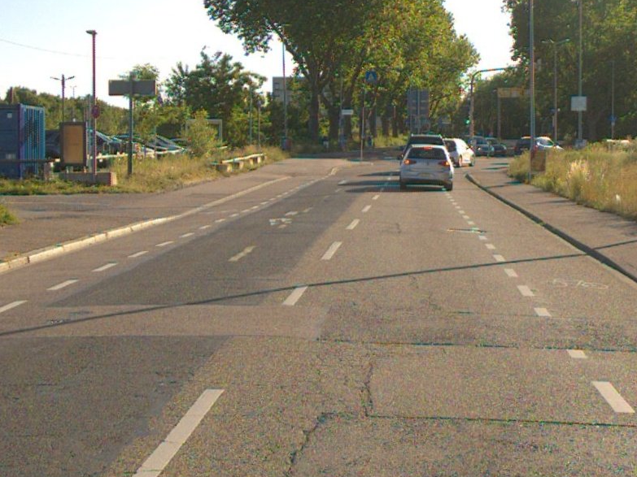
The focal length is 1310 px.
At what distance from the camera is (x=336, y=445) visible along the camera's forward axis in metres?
6.58

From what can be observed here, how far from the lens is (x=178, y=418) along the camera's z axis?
7.26m

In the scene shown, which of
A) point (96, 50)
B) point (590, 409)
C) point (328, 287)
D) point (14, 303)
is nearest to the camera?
point (590, 409)

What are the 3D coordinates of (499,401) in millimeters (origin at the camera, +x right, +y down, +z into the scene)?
(1068, 911, 7766)

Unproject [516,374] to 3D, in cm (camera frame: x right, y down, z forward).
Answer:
(130, 85, 866)

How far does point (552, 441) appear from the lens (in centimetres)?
665

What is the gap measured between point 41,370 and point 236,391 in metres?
1.53

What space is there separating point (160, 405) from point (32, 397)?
0.83 metres

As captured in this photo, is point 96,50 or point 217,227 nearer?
point 217,227

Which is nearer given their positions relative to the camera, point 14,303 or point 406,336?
point 406,336

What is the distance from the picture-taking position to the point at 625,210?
26340 mm

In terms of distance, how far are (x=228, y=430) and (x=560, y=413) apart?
1917 millimetres

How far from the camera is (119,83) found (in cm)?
4373

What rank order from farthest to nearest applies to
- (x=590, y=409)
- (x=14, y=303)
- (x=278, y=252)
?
(x=278, y=252), (x=14, y=303), (x=590, y=409)

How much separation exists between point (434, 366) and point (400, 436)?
1975mm

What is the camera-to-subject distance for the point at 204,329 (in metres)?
10.5

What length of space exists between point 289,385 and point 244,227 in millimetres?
13685

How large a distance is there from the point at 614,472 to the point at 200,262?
10.1 m

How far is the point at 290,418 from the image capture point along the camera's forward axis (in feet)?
24.1

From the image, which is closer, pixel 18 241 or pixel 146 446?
pixel 146 446

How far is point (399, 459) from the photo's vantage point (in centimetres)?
639

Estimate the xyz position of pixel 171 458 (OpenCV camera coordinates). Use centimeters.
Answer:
(-69, 99, 633)

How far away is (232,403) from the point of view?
7.60 meters
